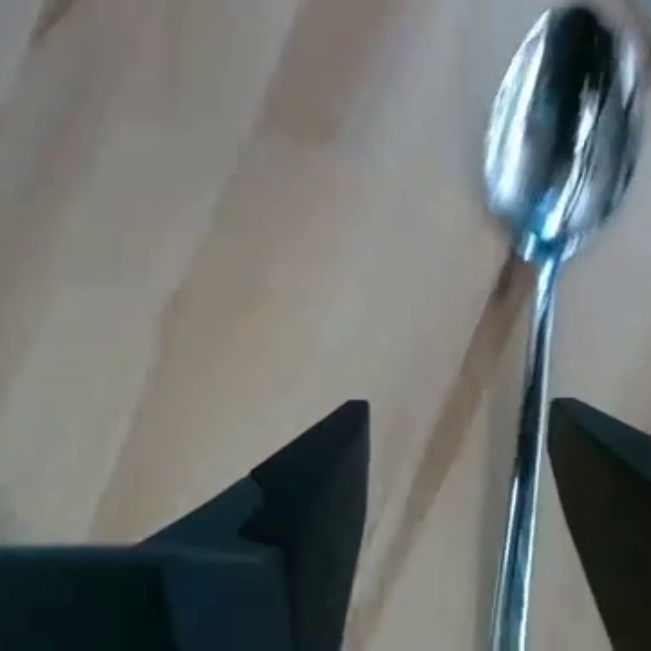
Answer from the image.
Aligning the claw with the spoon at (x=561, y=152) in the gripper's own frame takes 30 mm to the right and 44 mm up.
